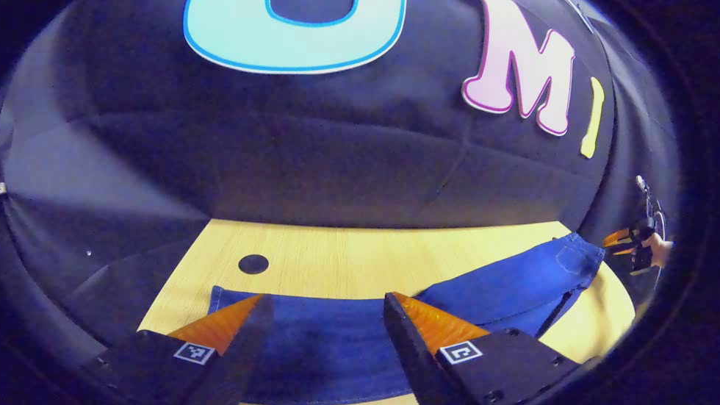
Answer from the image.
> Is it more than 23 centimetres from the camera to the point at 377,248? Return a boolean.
True
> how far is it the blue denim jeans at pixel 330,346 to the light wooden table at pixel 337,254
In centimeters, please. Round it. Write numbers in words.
Sixteen centimetres.
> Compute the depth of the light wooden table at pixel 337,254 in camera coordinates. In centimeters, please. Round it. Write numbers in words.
Thirty-three centimetres.
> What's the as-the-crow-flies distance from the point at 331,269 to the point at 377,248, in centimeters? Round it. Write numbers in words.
Nine centimetres.
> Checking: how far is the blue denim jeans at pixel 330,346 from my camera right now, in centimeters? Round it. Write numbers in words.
Nineteen centimetres.
